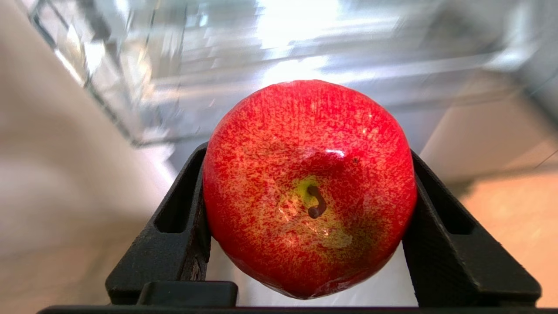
please estimate depth for the spot at (260, 52)
(Unit: centimetres)
=> 46.9 centimetres
If I'm looking through this camera, how far away is the spot at (458, 182)? (Unit: centimetres)
=> 115.9 centimetres
Depth of the spot at (422, 129) from the viewer? (Unit: centimetres)
=> 66.9 centimetres
Farther one, the spot at (488, 222) or the spot at (133, 155)?
=> the spot at (488, 222)
What's the camera's distance to the spot at (467, 198)? (Unit: centimetres)
=> 111.8 centimetres
Could you estimate how far the spot at (117, 252) is from the camera? (Unit: centimetres)
=> 104.4 centimetres
How much distance lies between the spot at (133, 155) and the spot at (260, 52), point to point? (Unit: centimetres)
=> 44.2 centimetres
